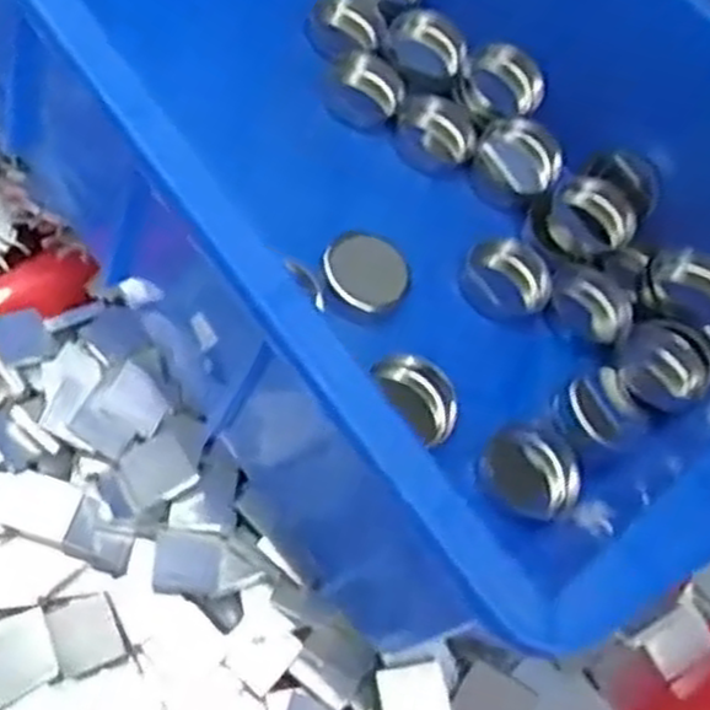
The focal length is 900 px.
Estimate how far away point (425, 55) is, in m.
0.338
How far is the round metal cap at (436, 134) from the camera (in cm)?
33.5
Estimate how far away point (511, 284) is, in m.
0.307
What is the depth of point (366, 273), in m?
0.293
